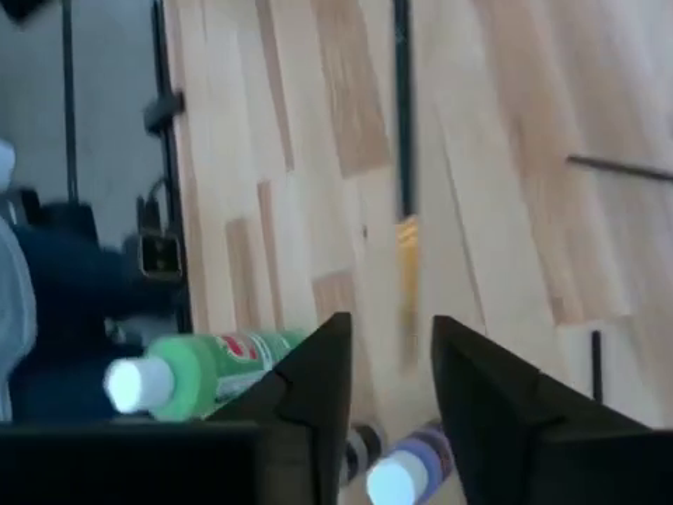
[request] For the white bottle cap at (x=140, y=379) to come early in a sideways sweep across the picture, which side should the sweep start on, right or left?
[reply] left
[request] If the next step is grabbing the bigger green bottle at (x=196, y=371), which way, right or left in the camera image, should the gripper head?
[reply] left
